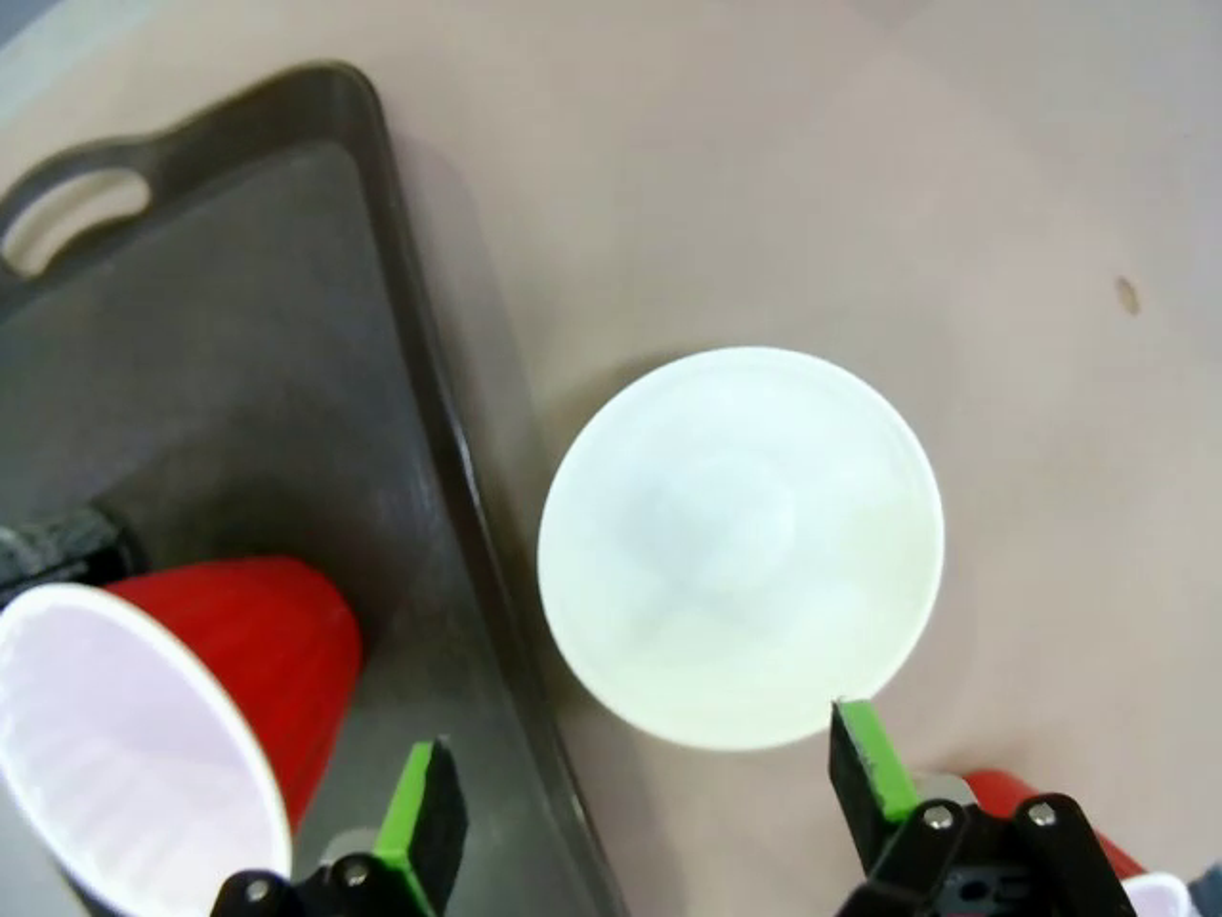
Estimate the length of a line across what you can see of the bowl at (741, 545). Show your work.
Real size ≈ 13.2 cm
Opposite edges: (740, 348), (740, 751)
Size in the image = 751 - 348 = 403 px
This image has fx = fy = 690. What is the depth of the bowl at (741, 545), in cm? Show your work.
Distance = focal length * real size / size in the image = 690 * 13.2 / 403 = 22.6 cm
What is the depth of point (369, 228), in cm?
20.8
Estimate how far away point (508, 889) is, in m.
0.245
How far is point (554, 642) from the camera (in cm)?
22.7
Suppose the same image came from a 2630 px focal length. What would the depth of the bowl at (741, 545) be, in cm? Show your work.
Distance = focal length * real size / size in the image = 2630 * 13.2 / 403 = 86.1 cm
